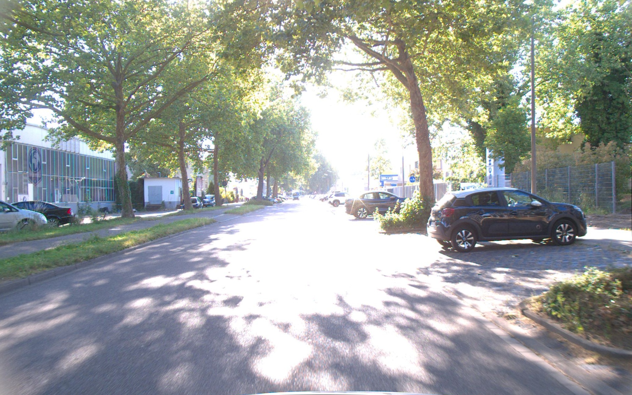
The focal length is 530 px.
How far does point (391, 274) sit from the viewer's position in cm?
992

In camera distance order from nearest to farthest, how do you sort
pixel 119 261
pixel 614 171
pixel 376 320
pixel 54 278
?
1. pixel 376 320
2. pixel 54 278
3. pixel 119 261
4. pixel 614 171

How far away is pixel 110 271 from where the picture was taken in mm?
10779

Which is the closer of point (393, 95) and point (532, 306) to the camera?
point (532, 306)

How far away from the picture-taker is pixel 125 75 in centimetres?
2832

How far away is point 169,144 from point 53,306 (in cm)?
3803

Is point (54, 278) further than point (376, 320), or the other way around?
point (54, 278)

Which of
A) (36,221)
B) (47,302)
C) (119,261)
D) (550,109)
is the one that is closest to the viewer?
(47,302)

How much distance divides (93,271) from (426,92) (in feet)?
51.7

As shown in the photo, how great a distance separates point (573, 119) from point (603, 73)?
4.46 metres

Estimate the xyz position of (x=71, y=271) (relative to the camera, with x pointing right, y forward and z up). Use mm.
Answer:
(-5216, 11104, -1543)

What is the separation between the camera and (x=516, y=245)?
13.7 metres

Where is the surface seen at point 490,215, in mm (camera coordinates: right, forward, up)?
(4240, 13325, -505)

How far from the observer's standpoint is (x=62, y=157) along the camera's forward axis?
176ft

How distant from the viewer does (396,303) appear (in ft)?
23.8

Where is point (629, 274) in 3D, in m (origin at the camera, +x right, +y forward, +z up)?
(3.73, 6.42, -0.92)

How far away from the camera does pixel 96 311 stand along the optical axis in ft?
22.6

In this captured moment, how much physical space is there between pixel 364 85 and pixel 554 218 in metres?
13.6

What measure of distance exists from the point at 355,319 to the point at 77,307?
12.7 feet

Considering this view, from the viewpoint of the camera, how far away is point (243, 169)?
2513 inches

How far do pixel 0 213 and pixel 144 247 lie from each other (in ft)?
29.3

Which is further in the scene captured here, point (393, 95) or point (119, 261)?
point (393, 95)

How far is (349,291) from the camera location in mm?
8012
